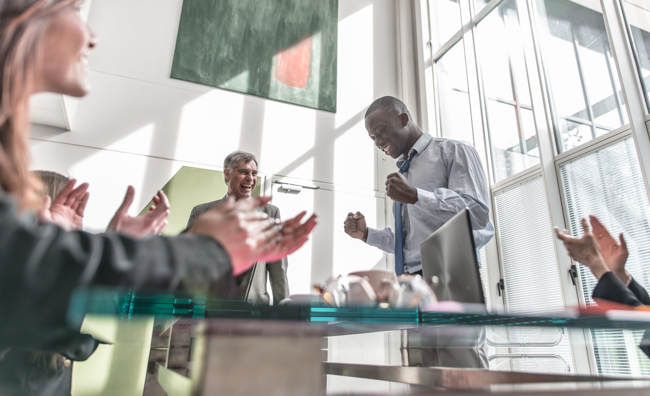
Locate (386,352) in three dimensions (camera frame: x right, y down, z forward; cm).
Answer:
(38, 97, 246)

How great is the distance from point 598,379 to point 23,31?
1.12m

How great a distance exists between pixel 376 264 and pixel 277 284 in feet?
6.48

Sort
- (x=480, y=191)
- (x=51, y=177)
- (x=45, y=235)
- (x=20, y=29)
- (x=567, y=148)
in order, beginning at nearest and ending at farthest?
1. (x=45, y=235)
2. (x=20, y=29)
3. (x=51, y=177)
4. (x=480, y=191)
5. (x=567, y=148)

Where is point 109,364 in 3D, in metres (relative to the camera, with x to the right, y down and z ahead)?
(-1.50, 1.16, 2.74)

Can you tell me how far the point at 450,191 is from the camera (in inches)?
62.4

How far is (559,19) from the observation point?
337cm

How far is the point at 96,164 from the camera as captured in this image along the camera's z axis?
132 inches

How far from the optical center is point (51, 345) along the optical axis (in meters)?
0.49

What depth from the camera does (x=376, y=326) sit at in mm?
717

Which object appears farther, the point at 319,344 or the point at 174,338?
the point at 174,338

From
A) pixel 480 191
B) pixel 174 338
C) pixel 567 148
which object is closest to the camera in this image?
pixel 174 338

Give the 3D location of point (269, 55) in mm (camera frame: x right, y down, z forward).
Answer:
(-629, -1627, 4477)

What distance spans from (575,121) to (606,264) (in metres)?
2.36

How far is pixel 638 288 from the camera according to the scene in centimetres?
117

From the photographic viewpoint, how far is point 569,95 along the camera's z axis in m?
3.18

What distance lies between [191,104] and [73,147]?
111 cm

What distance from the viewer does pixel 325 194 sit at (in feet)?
13.7

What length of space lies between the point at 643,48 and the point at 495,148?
134 cm

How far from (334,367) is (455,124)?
3.40 meters

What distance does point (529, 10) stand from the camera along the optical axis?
141 inches

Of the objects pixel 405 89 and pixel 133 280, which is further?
pixel 405 89

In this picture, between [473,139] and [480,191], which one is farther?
[473,139]
